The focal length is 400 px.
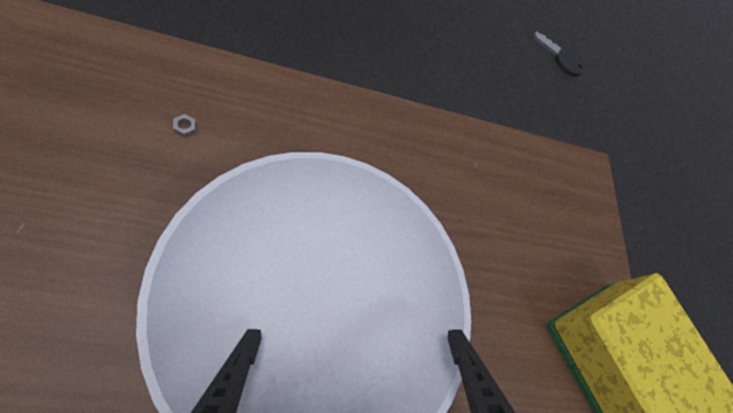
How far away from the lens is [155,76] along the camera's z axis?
208mm

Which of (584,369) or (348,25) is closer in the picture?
(584,369)

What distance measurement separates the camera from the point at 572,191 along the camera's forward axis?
26.2cm

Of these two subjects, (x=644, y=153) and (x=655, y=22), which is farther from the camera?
(x=655, y=22)

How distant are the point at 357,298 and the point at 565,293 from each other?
125 millimetres

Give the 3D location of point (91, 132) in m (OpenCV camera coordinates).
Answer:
(-0.129, -0.035, 0.188)

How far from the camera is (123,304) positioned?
166 mm

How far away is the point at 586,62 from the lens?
0.319m

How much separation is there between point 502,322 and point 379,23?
0.203m

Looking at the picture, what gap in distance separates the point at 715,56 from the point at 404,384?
43.7 centimetres

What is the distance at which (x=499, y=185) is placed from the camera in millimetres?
246

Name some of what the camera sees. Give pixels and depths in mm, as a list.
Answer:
- sponge [639,352]: 188 mm
- key [564,56]: 307 mm
- bowl [310,289]: 186 mm
- nut [184,121]: 200 mm

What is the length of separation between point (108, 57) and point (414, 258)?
0.185 meters

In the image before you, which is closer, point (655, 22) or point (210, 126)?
point (210, 126)

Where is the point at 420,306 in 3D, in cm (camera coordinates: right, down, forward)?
(2.6, 4.7, 18.8)

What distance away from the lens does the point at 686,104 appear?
0.337m

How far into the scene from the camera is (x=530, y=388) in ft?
0.665

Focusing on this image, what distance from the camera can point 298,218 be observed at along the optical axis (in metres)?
0.193
